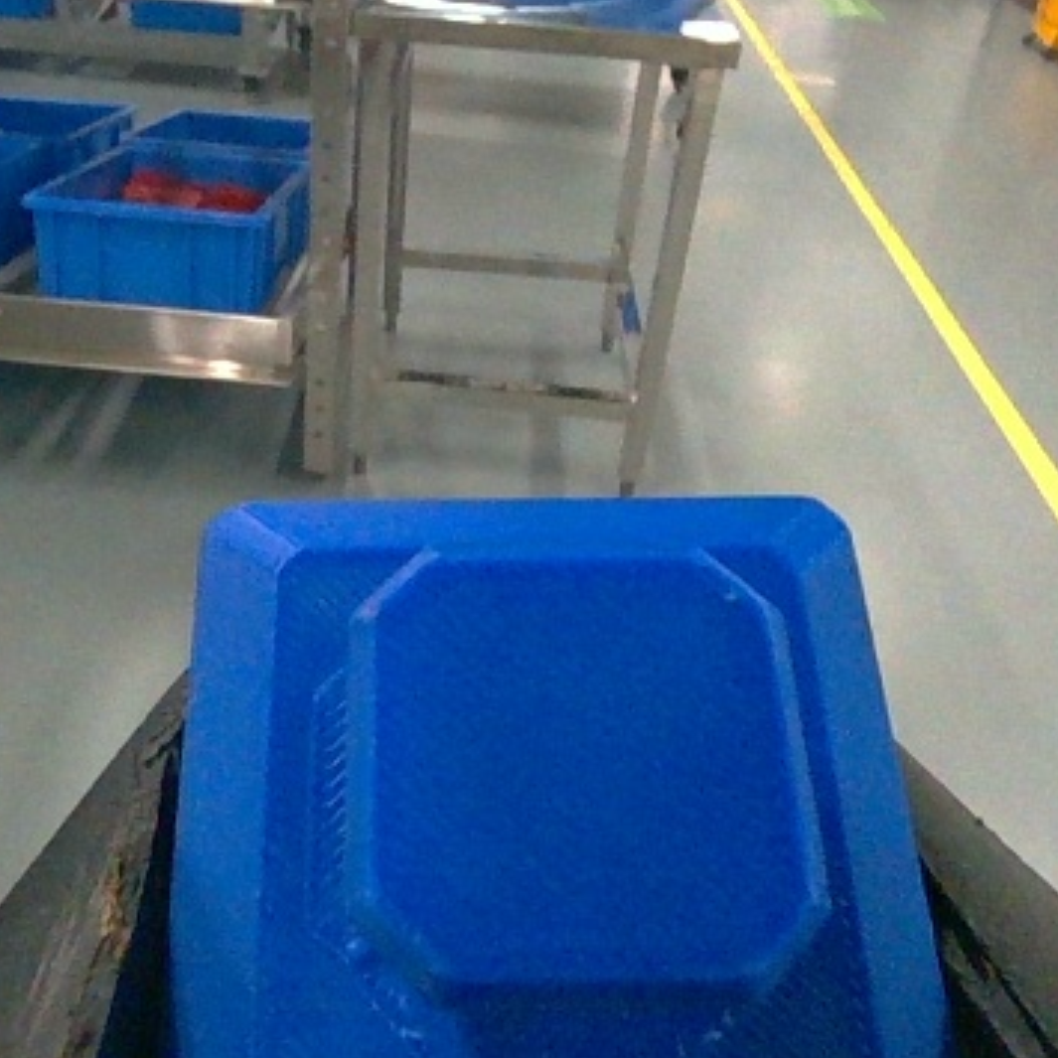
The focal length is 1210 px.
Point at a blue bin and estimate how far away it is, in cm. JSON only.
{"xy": [546, 835], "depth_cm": 6.5}
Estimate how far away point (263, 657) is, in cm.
7.3
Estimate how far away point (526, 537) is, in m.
0.072
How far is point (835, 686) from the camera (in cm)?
7.2
